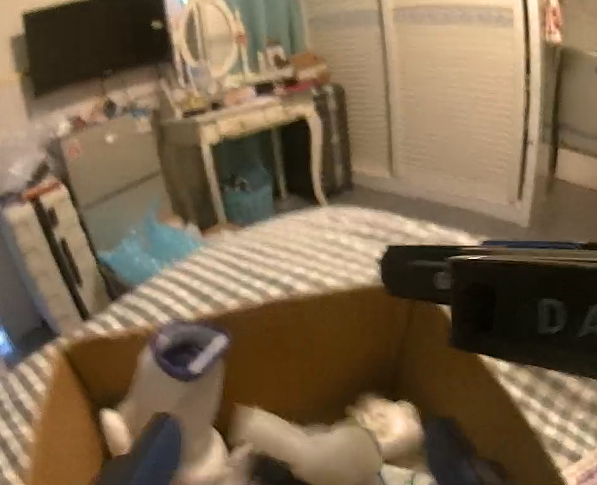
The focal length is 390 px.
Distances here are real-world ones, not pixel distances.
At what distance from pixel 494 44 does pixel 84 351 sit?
2125 millimetres

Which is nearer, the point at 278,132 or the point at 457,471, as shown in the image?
the point at 457,471

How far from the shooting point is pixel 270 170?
2413mm

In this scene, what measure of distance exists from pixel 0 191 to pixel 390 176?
215.0 cm

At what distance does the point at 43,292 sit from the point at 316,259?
132.8cm

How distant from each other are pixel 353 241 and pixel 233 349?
26.6 centimetres

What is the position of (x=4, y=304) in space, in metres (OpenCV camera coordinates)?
(-1.396, 0.221, 1.471)

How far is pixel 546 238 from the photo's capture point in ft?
5.84

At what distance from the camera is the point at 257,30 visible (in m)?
2.13

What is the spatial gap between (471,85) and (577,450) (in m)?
2.04

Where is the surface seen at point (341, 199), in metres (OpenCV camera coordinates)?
(0.256, -0.262, 2.374)

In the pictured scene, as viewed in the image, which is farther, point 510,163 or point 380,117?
point 380,117

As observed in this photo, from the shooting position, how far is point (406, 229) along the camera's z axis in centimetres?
47.8

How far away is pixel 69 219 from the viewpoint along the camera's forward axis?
131.9 cm

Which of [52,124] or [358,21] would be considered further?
[358,21]

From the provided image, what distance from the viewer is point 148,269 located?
125.4cm

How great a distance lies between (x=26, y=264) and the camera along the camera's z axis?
3.995ft

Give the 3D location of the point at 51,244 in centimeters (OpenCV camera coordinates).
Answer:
(-93.7, -3.4, 128.9)

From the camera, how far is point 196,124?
1660 millimetres

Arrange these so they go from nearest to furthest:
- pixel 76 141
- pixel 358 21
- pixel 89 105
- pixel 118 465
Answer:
1. pixel 118 465
2. pixel 76 141
3. pixel 89 105
4. pixel 358 21

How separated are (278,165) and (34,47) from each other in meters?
1.59

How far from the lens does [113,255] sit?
1.31 metres

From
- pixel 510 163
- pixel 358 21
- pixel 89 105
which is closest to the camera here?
pixel 89 105
